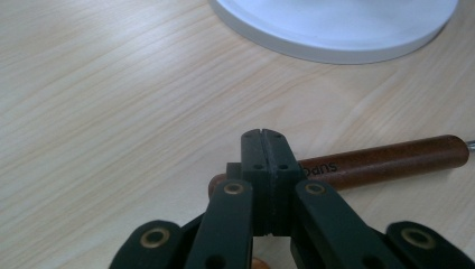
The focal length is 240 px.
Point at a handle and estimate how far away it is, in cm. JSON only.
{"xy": [392, 163], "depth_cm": 12.1}
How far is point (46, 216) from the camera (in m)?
0.121
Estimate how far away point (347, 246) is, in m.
0.048
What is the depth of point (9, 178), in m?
0.130
